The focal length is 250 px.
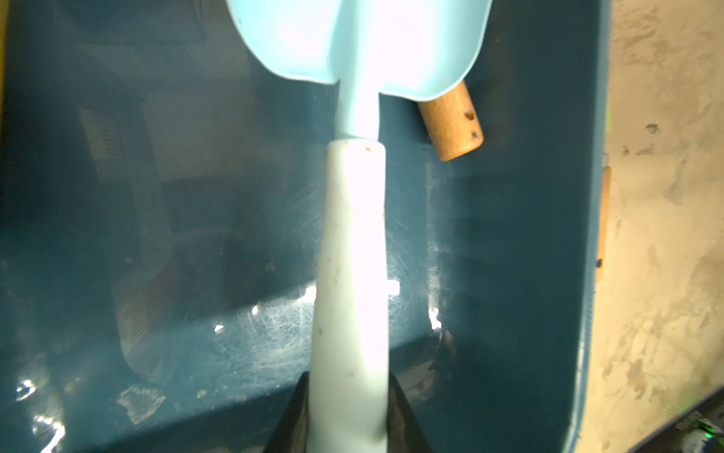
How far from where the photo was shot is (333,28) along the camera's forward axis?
3.24 inches

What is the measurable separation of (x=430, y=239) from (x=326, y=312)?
0.104m

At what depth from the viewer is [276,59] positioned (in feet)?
0.268

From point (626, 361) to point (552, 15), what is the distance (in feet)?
1.071

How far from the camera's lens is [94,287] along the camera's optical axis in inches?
4.34

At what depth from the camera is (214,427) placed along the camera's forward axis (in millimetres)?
128

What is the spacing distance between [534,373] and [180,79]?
0.665ft

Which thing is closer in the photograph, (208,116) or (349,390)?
(349,390)

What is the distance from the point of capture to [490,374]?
0.139 m

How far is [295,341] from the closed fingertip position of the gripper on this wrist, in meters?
0.058

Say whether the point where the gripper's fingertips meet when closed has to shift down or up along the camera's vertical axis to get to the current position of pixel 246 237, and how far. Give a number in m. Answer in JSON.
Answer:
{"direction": "up", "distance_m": 0.042}

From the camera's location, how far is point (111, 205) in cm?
10.8

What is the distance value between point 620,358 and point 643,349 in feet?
0.120

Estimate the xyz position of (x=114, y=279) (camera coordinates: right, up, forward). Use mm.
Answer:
(-105, -25, 112)

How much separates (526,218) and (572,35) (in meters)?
0.069

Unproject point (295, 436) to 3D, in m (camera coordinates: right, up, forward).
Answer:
(-0.013, -0.050, 0.062)

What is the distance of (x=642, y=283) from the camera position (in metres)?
0.242

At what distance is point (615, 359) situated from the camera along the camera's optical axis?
0.250m

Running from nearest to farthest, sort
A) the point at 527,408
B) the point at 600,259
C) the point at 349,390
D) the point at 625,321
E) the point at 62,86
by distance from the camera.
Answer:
the point at 349,390, the point at 62,86, the point at 527,408, the point at 600,259, the point at 625,321

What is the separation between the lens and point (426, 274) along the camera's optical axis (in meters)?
0.159

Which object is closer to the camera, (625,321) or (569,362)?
(569,362)

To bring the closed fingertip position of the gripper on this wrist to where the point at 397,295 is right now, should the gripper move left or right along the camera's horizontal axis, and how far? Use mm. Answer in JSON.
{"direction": "right", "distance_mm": 29}

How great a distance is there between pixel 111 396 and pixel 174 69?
143mm

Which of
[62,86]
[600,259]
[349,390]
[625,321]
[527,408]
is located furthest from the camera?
[625,321]

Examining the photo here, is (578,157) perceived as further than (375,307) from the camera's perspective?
Yes

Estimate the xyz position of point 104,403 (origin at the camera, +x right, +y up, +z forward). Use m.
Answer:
(-0.114, -0.080, 0.117)

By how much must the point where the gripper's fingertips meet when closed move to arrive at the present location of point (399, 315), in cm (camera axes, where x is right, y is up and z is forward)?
(3.0, -0.6, 6.3)
